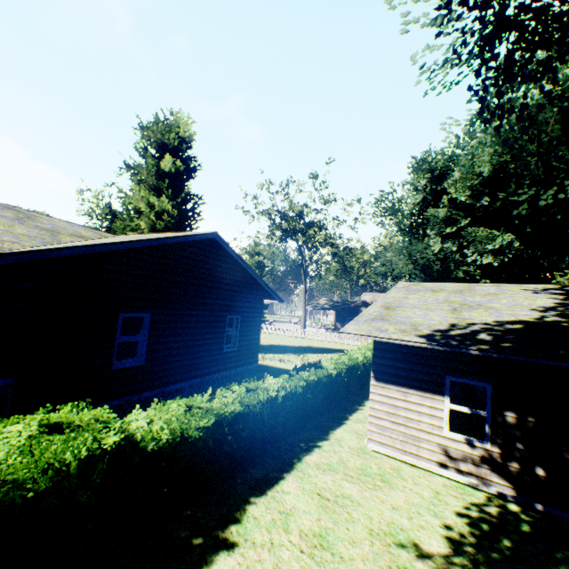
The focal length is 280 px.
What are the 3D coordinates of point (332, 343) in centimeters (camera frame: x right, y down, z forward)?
(634, 788, 3794)

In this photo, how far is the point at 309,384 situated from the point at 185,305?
535cm

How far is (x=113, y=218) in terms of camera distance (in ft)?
161

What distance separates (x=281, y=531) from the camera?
17.4ft

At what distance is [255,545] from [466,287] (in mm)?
11301

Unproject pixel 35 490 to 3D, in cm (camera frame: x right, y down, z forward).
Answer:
(-310, 256, 354)

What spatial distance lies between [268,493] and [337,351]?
82.1ft

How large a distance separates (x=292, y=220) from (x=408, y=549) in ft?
115

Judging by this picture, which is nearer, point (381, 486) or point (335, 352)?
point (381, 486)

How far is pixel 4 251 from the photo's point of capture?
5906 mm

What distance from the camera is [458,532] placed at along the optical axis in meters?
5.69

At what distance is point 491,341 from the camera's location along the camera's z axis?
6770mm

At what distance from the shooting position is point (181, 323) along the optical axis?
10.2 m

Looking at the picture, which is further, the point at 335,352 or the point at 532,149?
the point at 335,352

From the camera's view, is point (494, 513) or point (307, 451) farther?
point (307, 451)

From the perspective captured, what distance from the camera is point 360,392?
1528cm

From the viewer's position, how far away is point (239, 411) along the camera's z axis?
23.4 ft

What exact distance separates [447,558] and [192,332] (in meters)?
9.04

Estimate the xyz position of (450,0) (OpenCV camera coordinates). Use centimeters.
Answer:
(316, -542, 543)

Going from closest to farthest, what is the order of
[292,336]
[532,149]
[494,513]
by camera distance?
1. [494,513]
2. [532,149]
3. [292,336]

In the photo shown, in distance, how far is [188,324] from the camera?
34.4 feet

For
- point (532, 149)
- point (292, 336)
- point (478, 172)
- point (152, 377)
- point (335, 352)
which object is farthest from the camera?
point (292, 336)

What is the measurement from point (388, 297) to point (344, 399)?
18.7 ft
